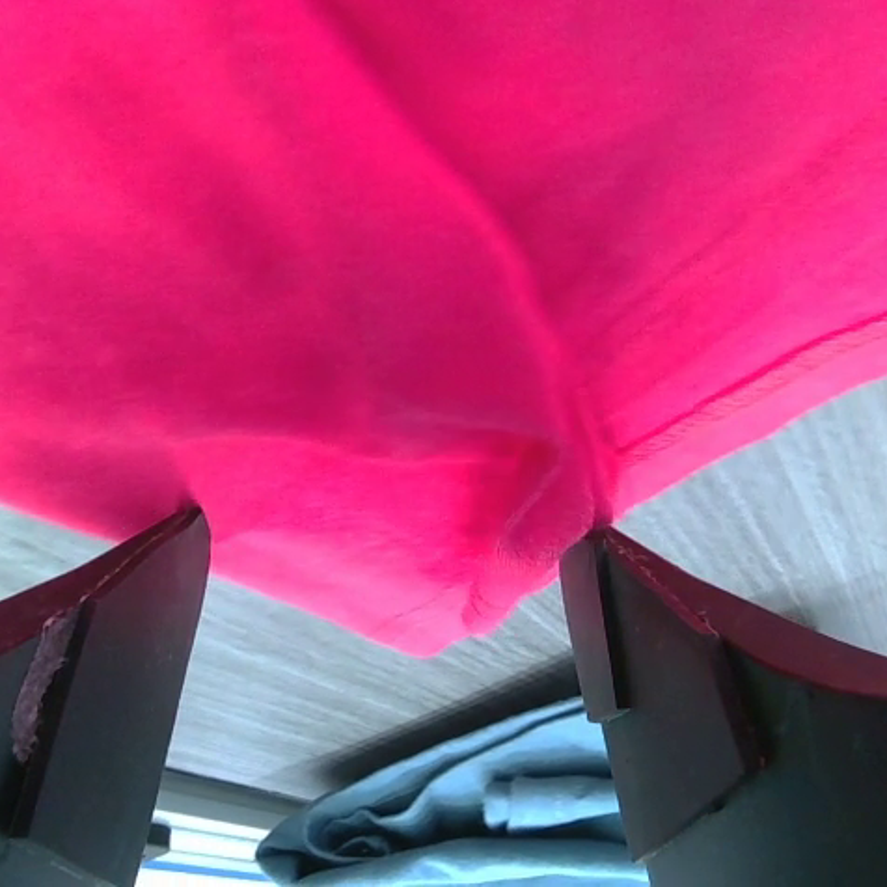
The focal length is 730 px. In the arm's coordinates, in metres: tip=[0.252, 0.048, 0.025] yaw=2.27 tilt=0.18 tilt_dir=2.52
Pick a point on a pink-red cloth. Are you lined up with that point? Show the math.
Pink-red cloth: at (414, 280)
Going straight down, the gripper lands at: (378, 498)
Offset right in the image ≈ 0.007 m
Offset up in the image ≈ 0.053 m
Image right, in the arm's axes = (cos(yaw), sin(yaw)) = (cos(2.27), sin(2.27)) = (-0.644, 0.765)
Image up, in the arm's axes = (-sin(yaw), cos(yaw)) = (-0.765, -0.644)
Move = offset right × image right + offset up × image up = 0.007 × (-0.644, 0.765) + 0.053 × (-0.765, -0.644) = (-0.045, -0.029) m
New position = tip + move = (0.252, 0.048) + (-0.045, -0.029) = (0.207, 0.019) m
Distance to move = √((-0.045)² + (-0.029)²) = 0.054 m
Lined up (within 0.02 m)? 0.054 ≥ 0.02, so no
